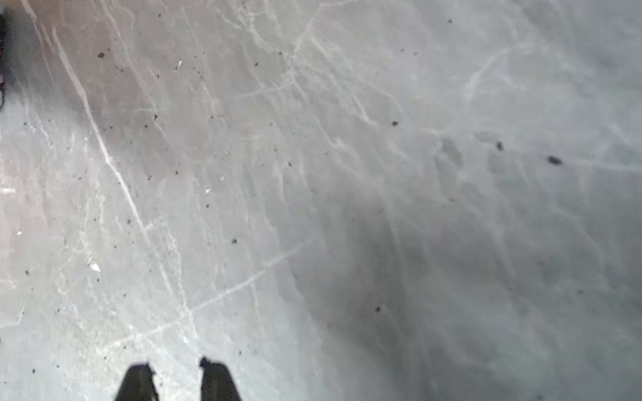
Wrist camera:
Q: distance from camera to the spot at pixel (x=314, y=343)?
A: About 146 millimeters.
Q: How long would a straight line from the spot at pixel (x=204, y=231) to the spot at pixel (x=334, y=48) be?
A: About 64 millimeters.
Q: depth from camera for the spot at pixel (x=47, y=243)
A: About 161 millimeters.
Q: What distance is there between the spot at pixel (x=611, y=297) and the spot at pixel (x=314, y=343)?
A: About 66 millimeters.
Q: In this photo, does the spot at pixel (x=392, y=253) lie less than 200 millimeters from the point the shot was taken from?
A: Yes.
